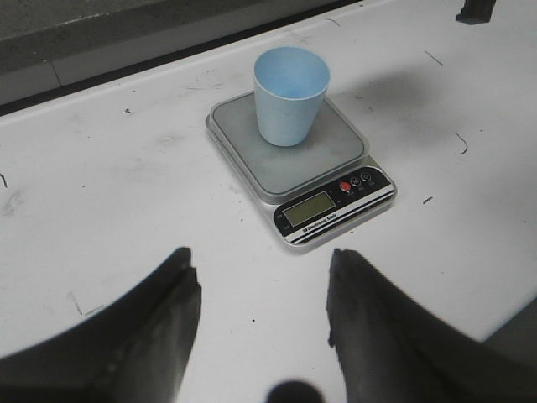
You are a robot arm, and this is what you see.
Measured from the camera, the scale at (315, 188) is 436 millimeters away.
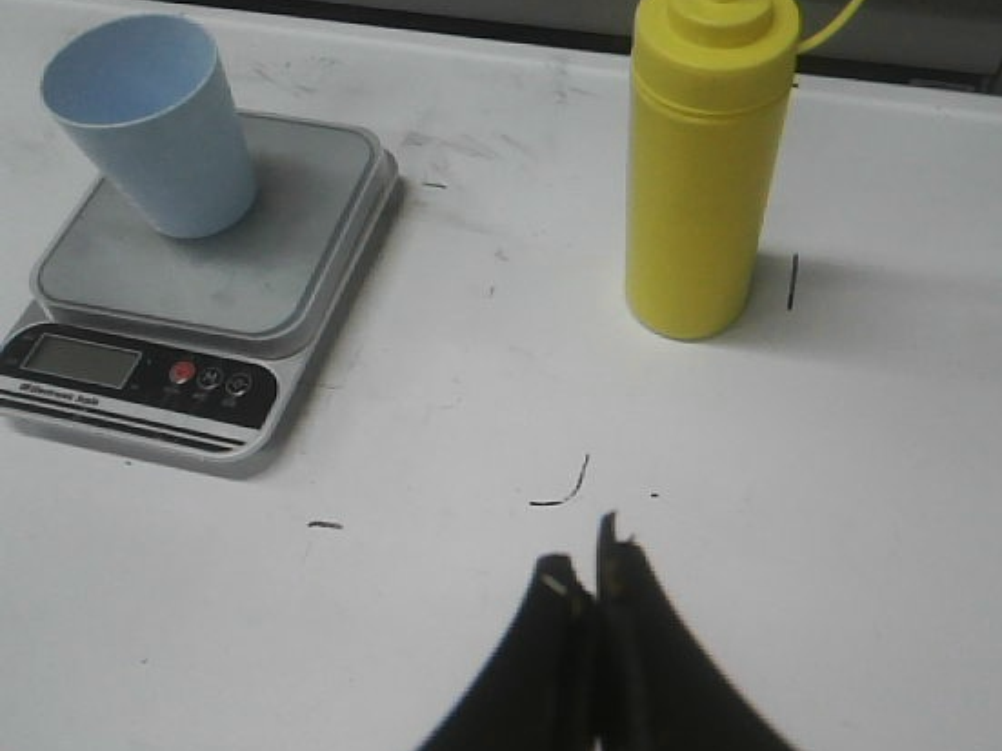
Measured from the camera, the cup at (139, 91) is 423 millimeters away.
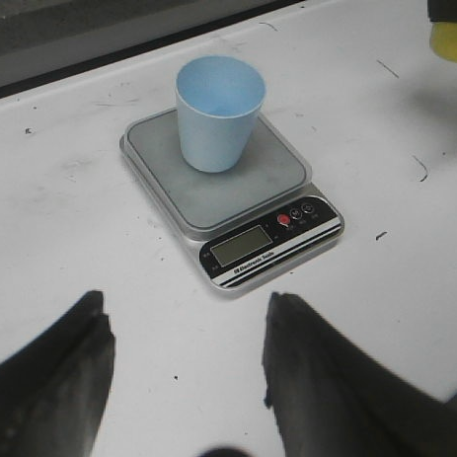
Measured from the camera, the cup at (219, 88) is 432 millimeters away.
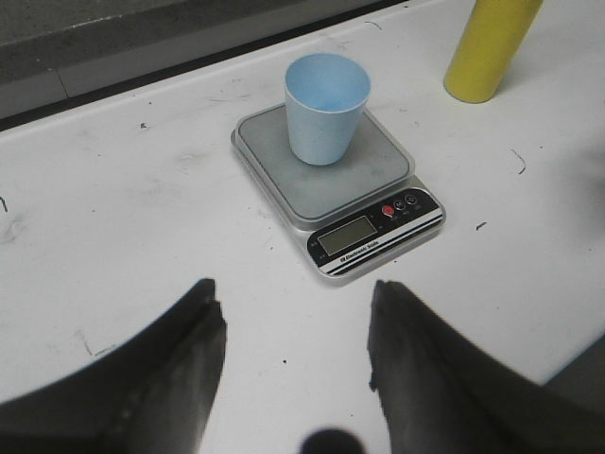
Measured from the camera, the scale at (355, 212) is 437 millimeters away.
